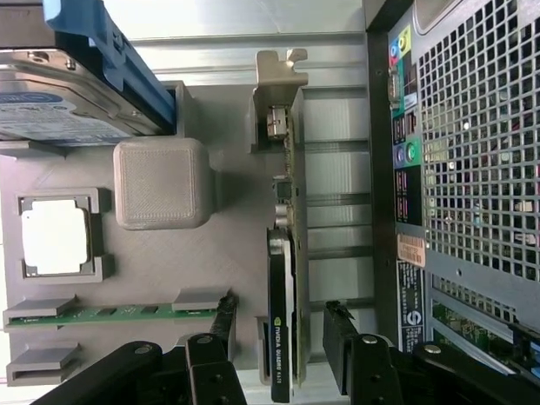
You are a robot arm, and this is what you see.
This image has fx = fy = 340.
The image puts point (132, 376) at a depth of 8.6 centimeters.
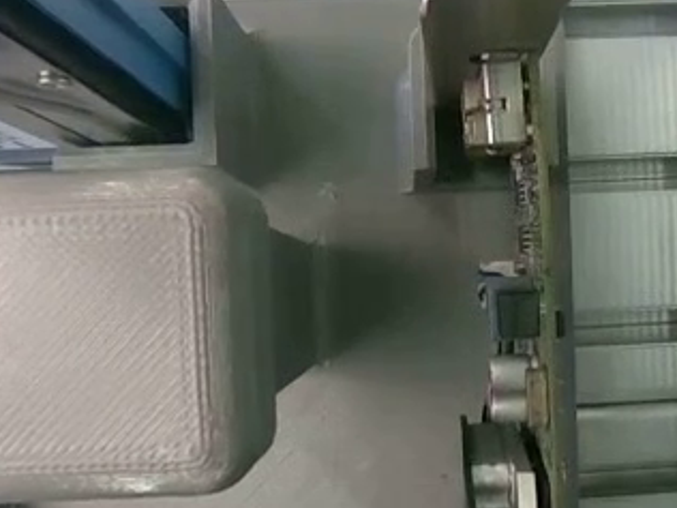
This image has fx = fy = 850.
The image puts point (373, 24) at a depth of 21.6 centimeters.
